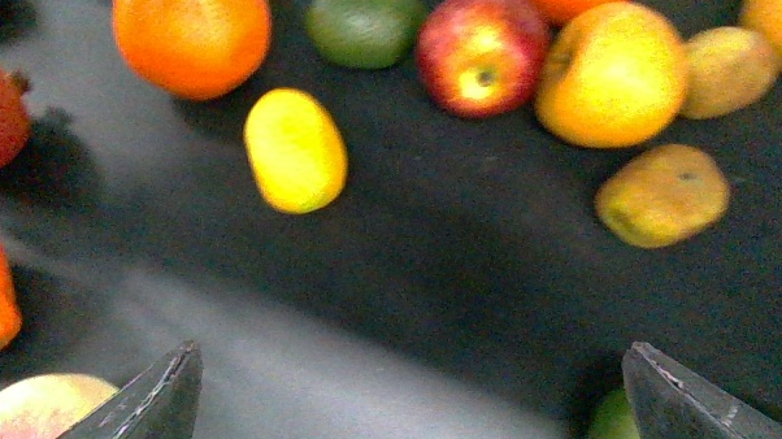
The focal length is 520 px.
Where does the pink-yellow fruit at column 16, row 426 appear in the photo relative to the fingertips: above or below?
below
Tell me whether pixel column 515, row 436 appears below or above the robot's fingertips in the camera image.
below
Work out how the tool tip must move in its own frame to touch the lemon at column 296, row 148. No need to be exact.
left: 5 cm / down: 3 cm / forward: 21 cm
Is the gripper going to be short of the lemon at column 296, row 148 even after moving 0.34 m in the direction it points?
no
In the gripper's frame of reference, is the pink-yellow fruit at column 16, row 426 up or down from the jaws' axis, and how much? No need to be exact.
down: 11 cm
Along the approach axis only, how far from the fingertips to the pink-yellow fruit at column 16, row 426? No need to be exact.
8 cm
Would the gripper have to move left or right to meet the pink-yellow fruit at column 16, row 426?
left
